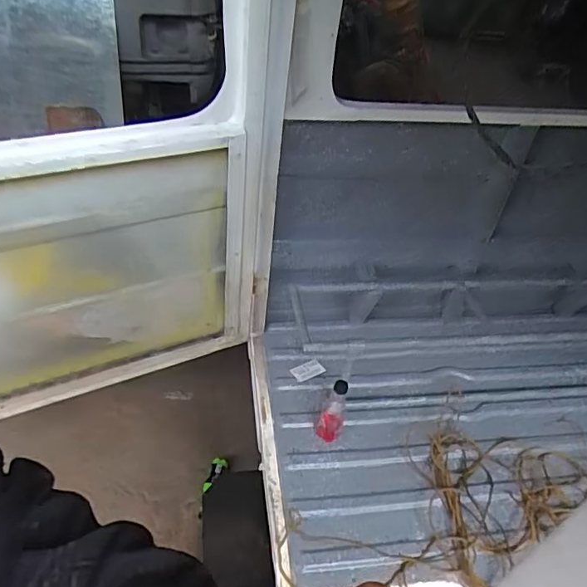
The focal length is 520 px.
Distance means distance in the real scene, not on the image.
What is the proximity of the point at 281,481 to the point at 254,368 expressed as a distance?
320 millimetres

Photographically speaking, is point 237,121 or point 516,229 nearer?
point 237,121

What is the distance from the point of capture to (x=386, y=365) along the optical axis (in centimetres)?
147.5

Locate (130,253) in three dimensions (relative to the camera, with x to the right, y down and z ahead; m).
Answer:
(-0.355, -0.087, 1.124)

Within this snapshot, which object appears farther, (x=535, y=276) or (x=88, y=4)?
(x=88, y=4)

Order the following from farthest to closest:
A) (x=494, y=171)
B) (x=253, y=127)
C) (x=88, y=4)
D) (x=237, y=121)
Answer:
(x=88, y=4), (x=494, y=171), (x=253, y=127), (x=237, y=121)

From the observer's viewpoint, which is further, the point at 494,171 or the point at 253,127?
the point at 494,171

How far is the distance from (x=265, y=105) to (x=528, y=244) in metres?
0.87

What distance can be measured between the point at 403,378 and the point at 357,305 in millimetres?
239

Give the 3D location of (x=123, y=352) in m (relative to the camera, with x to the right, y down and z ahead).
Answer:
(-0.420, 0.145, 1.281)

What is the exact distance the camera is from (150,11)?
2489 mm

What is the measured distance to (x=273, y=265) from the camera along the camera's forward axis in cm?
142.6

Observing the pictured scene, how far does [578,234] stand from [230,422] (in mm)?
1374

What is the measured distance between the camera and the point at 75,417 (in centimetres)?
218.4

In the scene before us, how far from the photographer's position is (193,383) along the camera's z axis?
7.208 feet

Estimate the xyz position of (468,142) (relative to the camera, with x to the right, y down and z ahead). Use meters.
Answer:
(0.419, -0.362, 1.238)

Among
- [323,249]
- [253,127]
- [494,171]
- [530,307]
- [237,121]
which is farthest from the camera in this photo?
[530,307]

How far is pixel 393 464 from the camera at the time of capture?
1266 millimetres

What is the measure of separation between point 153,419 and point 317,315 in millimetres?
1005

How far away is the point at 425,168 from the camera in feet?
4.21

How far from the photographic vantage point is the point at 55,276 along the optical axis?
112.9 centimetres

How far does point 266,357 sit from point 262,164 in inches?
22.10

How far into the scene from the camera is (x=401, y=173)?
129.2cm
